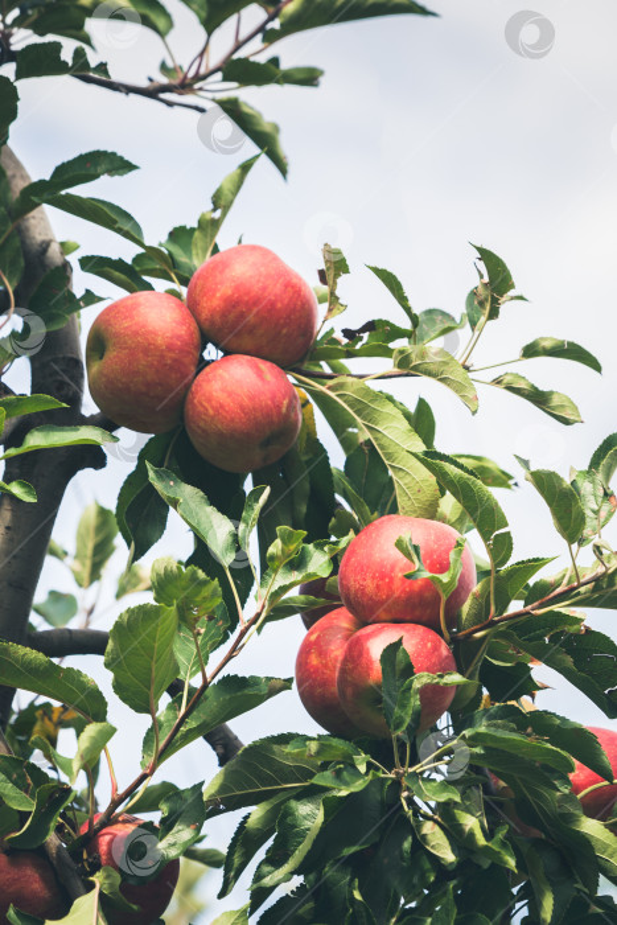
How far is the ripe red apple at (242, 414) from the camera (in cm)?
147.5
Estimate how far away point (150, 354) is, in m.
1.485
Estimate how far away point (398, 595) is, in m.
1.395
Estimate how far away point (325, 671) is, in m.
1.415
